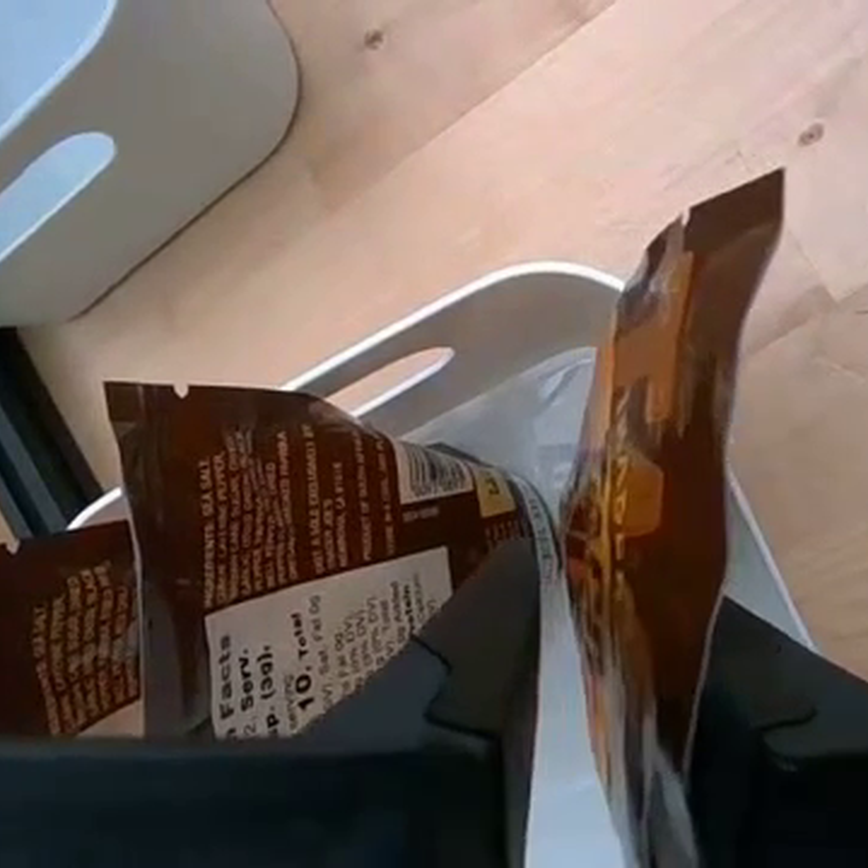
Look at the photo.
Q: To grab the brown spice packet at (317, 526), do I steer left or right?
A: left
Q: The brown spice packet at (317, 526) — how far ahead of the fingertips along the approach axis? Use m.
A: 0.024
